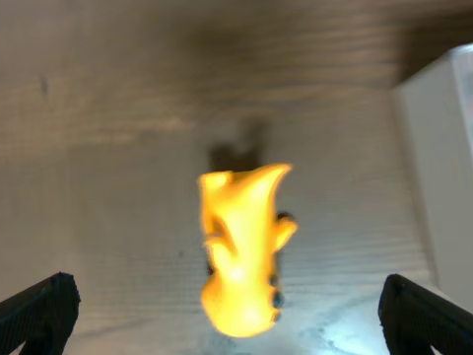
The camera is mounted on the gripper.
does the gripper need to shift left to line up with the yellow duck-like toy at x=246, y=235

no

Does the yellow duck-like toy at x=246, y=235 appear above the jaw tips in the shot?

yes

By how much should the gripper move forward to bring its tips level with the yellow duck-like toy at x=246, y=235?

5 in

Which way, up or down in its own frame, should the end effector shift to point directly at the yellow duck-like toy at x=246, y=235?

down

